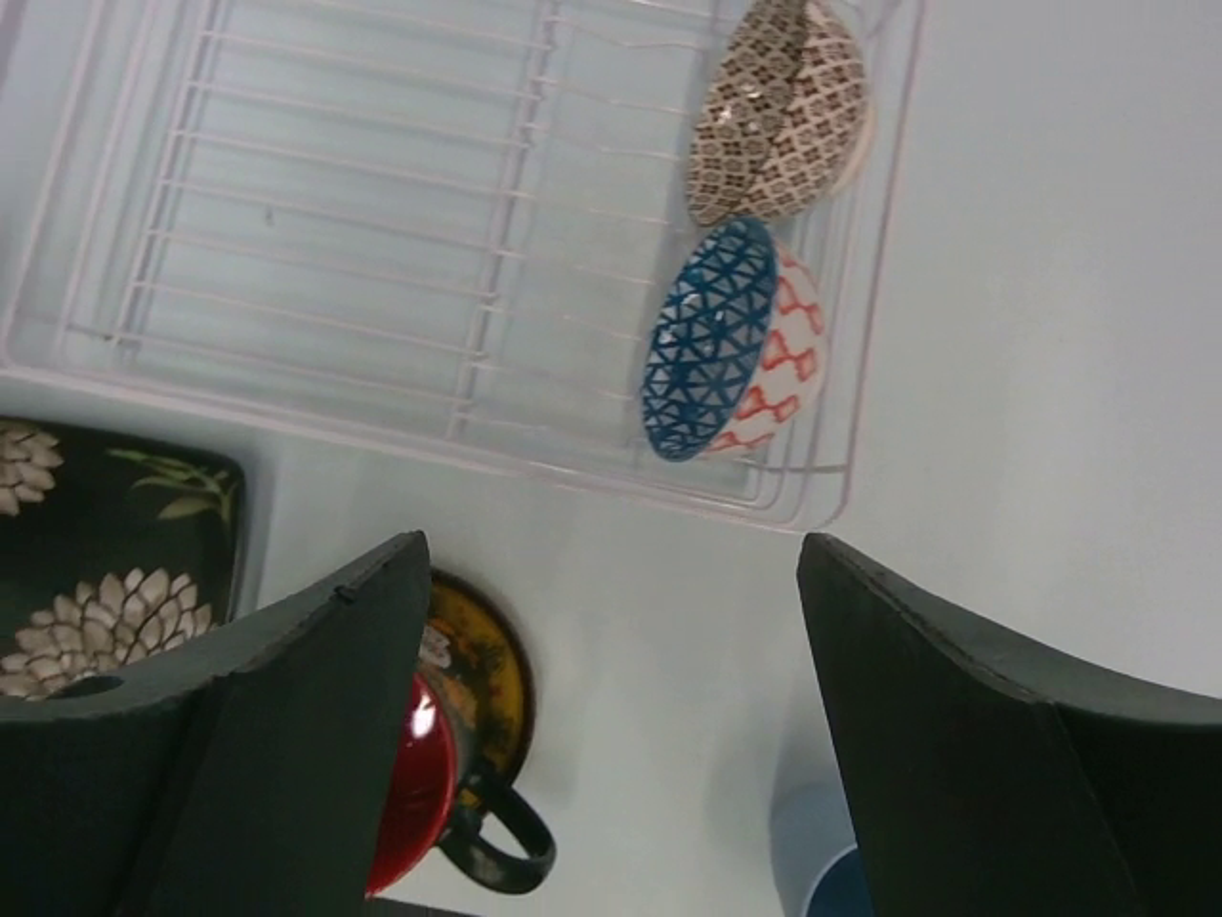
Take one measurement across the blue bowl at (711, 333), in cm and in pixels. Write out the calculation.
Actual size ≈ 12.3 cm
Edge pixels: (662, 457), (755, 219)
Apparent size = √((755 - 662)² + (457 - 219)²) = 256 px
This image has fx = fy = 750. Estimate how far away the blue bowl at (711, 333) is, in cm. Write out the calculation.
Distance from the camera = focal length · actual size / apparent size = 750 · 12.3 / 256 = 36.0 cm
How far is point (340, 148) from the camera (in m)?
0.452
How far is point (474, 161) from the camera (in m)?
0.452
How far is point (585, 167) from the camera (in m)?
0.453
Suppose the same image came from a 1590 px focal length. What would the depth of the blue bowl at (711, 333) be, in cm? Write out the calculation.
Distance from the camera = focal length · actual size / apparent size = 1590 · 12.3 / 256 = 76.4 cm
